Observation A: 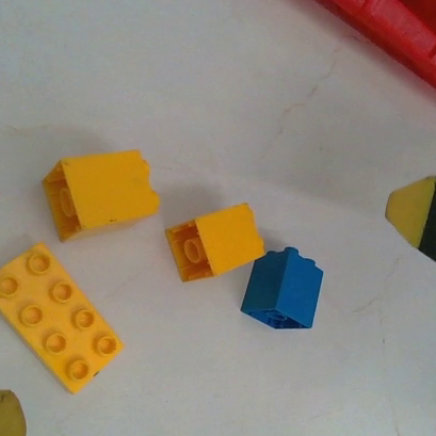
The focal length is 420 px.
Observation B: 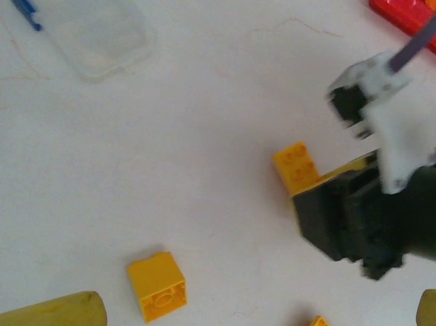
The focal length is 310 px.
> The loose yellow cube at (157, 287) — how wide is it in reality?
The loose yellow cube at (157, 287): about 3.2 centimeters.
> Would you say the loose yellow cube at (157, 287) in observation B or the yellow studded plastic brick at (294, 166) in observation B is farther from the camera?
The farther one is the yellow studded plastic brick.
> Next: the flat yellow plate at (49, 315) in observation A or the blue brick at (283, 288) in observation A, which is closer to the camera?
I'd say the flat yellow plate.
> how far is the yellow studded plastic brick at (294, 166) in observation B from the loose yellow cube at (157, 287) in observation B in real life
approx 15.0 centimeters
